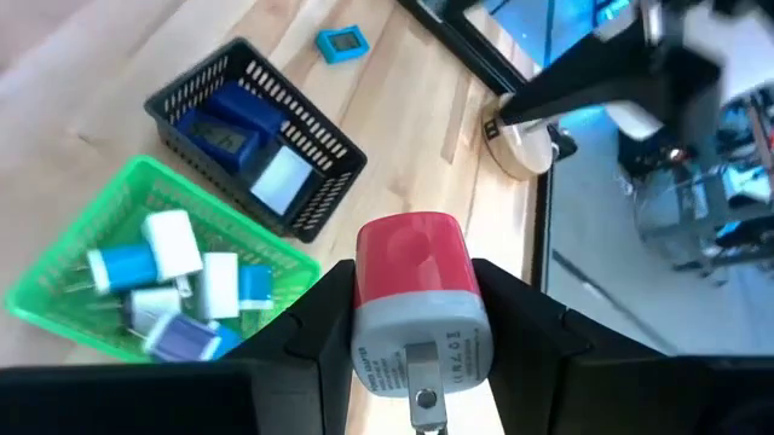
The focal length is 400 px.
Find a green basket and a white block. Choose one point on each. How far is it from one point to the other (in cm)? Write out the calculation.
Green basket: at (146, 189), depth: about 27.6 cm
White block: at (167, 230), depth: about 26.8 cm
Gap across the image: about 3.5 cm
Depth gap = 27.6 - 26.8 = 0.8 cm
Total distance = sqrt(gap across the image^2 + depth gap^2) = sqrt(3.5^2 + 0.8^2) = 3.6 cm
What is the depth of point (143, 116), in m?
0.319
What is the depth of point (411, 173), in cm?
48.8
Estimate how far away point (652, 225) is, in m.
3.160
